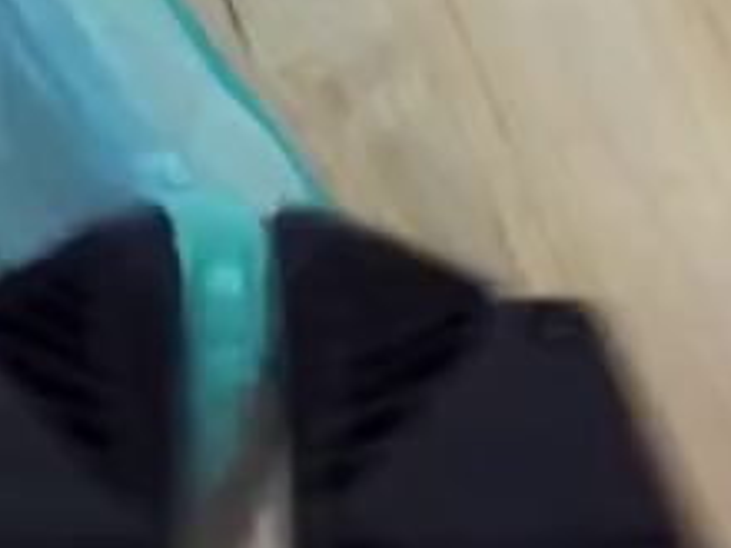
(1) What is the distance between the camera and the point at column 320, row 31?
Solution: approximately 37.1 cm
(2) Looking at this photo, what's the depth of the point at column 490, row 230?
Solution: approximately 37.0 cm
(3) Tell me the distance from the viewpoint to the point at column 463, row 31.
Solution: approximately 37.9 cm
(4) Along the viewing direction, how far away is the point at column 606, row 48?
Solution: approximately 38.6 cm
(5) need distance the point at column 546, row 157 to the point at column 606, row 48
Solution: approximately 4.2 cm
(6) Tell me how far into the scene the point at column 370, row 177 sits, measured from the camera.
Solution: approximately 36.6 cm
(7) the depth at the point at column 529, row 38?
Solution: approximately 38.2 cm
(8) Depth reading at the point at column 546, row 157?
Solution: approximately 37.7 cm
